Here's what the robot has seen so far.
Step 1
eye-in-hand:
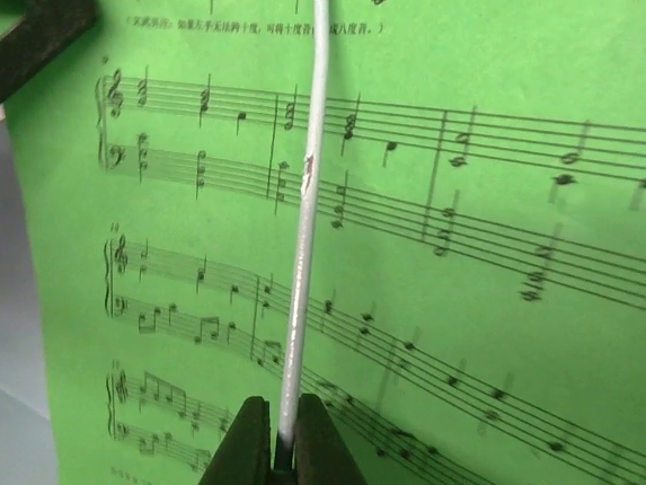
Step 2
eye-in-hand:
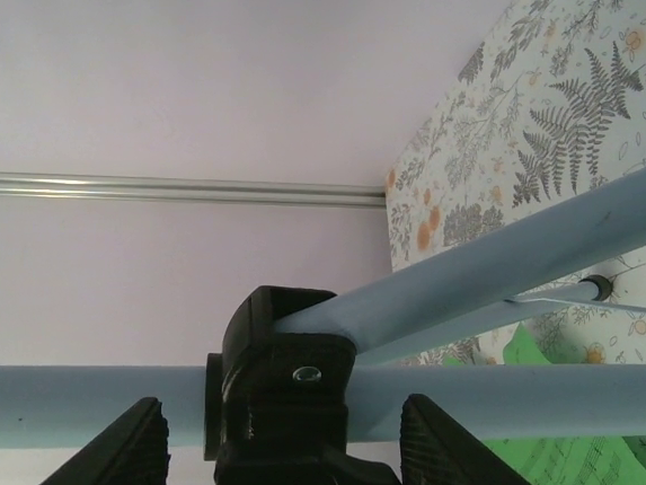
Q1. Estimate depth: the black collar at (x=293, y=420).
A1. 0.098 m

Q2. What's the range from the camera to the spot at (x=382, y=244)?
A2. 0.861 m

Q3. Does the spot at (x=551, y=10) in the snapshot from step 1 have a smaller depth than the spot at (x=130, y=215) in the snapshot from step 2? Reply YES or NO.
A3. YES

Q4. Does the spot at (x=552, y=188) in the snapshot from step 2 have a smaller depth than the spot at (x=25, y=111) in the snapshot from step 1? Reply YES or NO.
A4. NO

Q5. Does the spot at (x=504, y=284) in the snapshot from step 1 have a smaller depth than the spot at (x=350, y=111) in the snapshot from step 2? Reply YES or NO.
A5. YES

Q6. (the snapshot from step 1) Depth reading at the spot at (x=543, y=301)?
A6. 0.080 m

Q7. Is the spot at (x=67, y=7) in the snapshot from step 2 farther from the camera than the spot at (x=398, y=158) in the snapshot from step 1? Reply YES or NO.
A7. YES

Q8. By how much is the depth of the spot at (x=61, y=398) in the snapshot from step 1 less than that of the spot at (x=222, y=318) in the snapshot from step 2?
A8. 0.598 m

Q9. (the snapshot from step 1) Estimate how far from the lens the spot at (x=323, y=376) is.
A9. 0.108 m

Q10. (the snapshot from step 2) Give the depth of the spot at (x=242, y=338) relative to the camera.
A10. 0.100 m

